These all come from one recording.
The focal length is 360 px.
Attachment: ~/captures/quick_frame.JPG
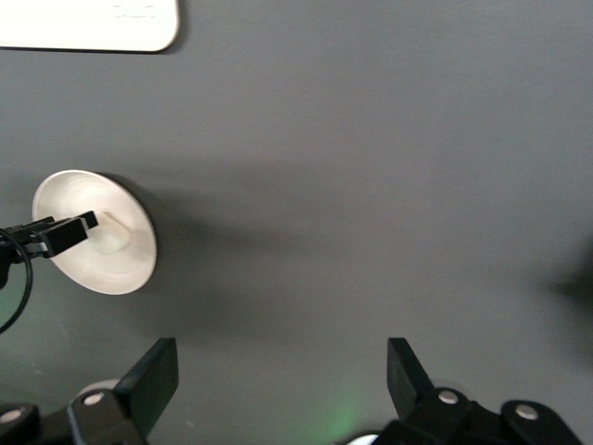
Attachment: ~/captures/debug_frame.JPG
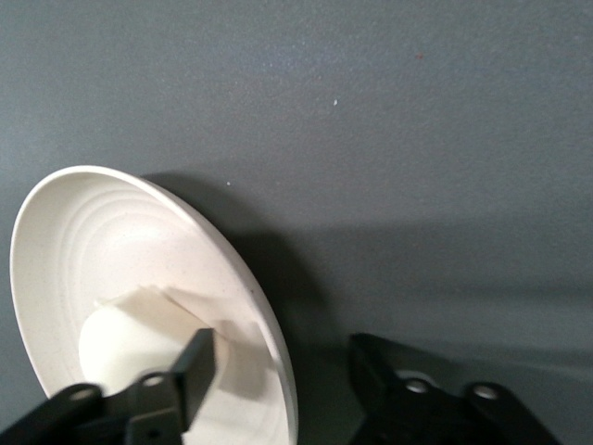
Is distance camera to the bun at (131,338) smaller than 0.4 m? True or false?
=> True
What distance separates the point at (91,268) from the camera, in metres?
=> 0.210 m
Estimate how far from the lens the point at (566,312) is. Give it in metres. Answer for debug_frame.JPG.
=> 0.113 m
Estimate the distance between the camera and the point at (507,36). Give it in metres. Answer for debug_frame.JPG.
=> 0.103 m
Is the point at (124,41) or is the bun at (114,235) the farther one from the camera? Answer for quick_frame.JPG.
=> The bun at (114,235)
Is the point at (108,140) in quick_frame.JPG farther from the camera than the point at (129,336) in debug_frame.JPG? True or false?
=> True
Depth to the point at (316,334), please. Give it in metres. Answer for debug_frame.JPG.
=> 0.157 m
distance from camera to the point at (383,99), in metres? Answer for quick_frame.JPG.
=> 0.396 m
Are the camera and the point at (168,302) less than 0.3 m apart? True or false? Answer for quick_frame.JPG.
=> False
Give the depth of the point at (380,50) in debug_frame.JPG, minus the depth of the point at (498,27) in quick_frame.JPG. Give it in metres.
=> -0.230 m
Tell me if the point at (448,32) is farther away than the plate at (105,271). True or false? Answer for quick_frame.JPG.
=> False
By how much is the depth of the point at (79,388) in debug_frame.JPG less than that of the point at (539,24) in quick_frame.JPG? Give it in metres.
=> 0.235 m
